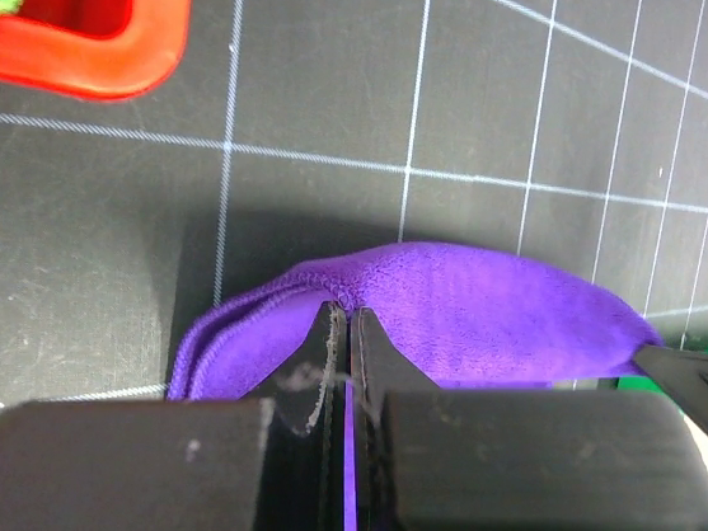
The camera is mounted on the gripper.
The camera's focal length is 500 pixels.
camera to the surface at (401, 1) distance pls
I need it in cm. 25.5
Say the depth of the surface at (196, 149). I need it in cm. 21.2
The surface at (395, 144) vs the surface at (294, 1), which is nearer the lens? surface at (294, 1)
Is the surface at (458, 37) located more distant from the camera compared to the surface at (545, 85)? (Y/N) N.
